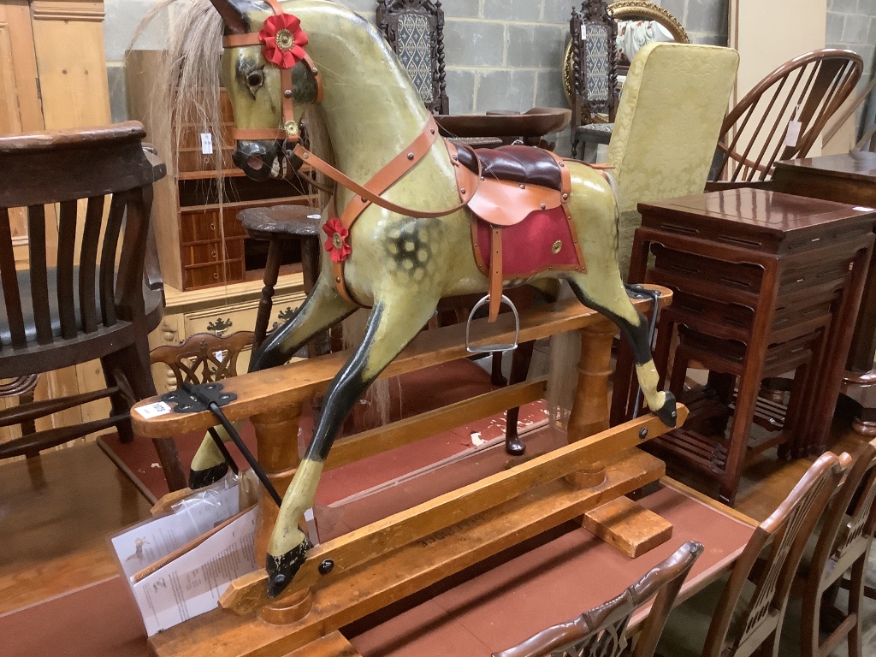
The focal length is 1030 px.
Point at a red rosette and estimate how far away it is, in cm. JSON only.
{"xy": [283, 40], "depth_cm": 158.5}
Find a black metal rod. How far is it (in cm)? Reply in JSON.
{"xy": [235, 440], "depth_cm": 167.0}
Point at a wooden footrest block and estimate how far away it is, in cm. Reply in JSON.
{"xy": [627, 526], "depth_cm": 219.9}
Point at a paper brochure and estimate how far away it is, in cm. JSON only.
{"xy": [187, 555], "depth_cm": 174.2}
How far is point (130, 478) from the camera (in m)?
2.42
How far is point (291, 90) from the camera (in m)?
1.63
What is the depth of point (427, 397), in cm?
294.4
